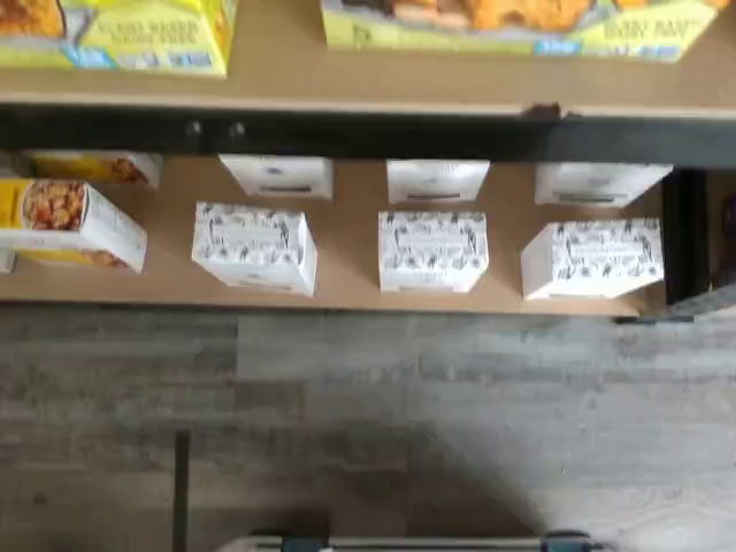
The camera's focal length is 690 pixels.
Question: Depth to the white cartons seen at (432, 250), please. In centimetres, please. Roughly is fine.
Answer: Approximately 77 centimetres.

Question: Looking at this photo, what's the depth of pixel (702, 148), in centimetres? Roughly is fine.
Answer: It's roughly 33 centimetres from the lens.

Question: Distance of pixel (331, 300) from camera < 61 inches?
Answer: yes

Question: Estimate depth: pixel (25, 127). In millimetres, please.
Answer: That's 343 millimetres.

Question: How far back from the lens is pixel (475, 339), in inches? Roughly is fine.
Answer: About 40 inches from the camera.

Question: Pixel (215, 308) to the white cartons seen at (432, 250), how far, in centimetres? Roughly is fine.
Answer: It's about 40 centimetres.

